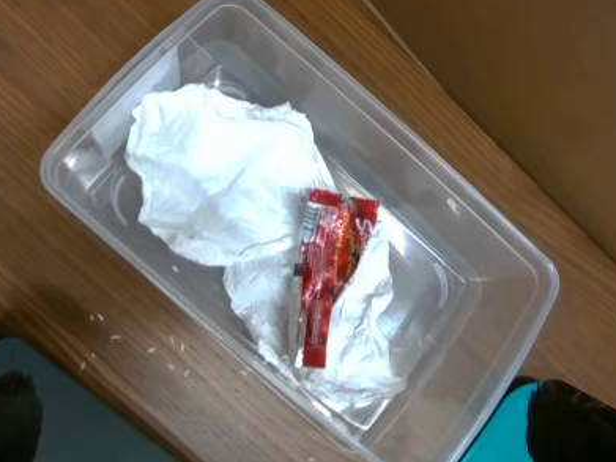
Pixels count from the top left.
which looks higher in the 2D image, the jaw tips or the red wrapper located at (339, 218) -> The red wrapper located at (339, 218)
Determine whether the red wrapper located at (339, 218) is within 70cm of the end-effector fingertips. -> Yep
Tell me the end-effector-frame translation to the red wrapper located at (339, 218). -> Right 4.1cm, down 10.4cm, forward 29.0cm
